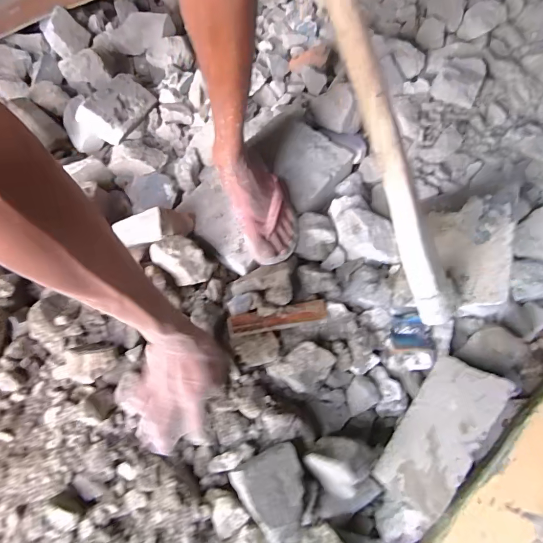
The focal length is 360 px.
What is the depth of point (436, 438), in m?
0.517
